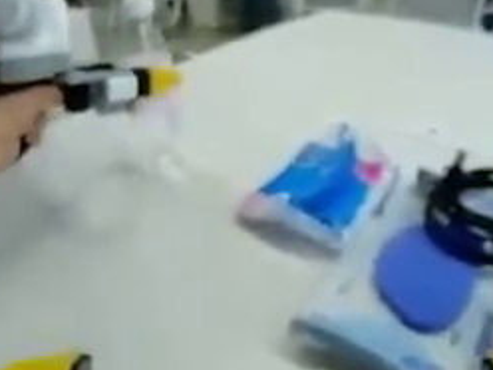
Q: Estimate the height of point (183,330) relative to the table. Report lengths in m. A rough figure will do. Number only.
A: 0.00
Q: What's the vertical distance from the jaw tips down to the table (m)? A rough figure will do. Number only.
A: 0.11
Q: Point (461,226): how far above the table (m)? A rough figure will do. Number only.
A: 0.02
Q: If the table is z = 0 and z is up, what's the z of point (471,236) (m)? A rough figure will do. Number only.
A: 0.02
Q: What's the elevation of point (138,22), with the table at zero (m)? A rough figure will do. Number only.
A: 0.16
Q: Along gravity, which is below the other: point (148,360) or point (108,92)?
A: point (148,360)
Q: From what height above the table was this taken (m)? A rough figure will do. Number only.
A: 0.23
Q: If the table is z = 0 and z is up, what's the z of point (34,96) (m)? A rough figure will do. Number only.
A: 0.14
